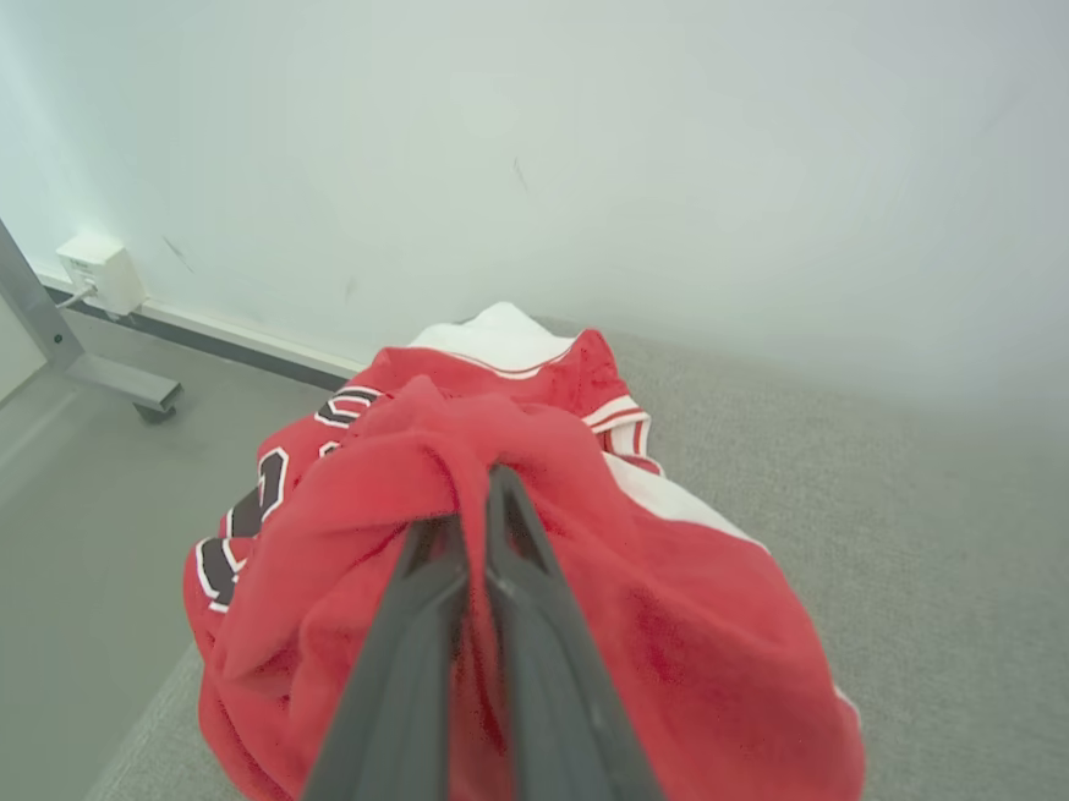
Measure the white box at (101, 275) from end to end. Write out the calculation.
Physical size ≈ 10.8 cm
Edges: (87, 233), (115, 315)
Size in pixels = √((115 - 87)² + (315 - 233)²) = 87 px
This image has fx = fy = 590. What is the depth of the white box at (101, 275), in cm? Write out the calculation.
Depth = focal length × physical size / size in pixels = 590 × 10.8 / 87 = 73.2 cm
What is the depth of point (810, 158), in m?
0.410
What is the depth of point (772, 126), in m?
0.406
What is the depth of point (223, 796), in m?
0.226
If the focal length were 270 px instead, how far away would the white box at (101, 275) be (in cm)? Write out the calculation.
Depth = focal length × physical size / size in pixels = 270 × 10.8 / 87 = 33.5 cm
